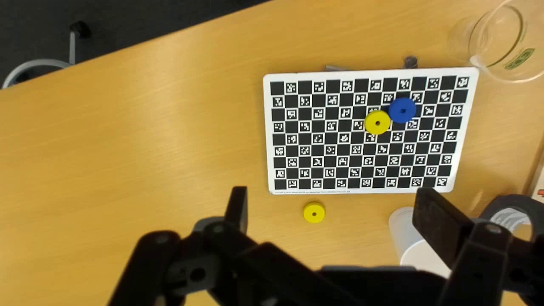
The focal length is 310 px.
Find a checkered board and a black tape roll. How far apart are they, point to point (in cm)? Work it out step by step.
Checkered board: pixel (327, 158), depth ≈ 49.6 cm
Black tape roll: pixel (518, 202), depth ≈ 47.0 cm
Offset in the image plane ≈ 29.0 cm
Depth offset = 49.6 - 47.0 = 2.6 cm
Distance = √(offset in the image plane² + depth offset²) = √(29.0² + 2.6²) = 29.1 cm
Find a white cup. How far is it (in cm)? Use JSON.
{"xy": [416, 255], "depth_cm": 49.0}
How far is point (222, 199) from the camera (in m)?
0.54
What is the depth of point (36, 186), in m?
0.56
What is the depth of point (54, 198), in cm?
56.5
